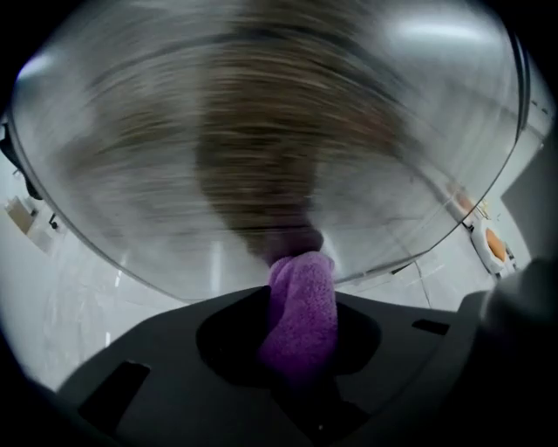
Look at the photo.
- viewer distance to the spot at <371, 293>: 436 mm
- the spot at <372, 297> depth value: 429 mm
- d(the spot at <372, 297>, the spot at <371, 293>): 15 mm
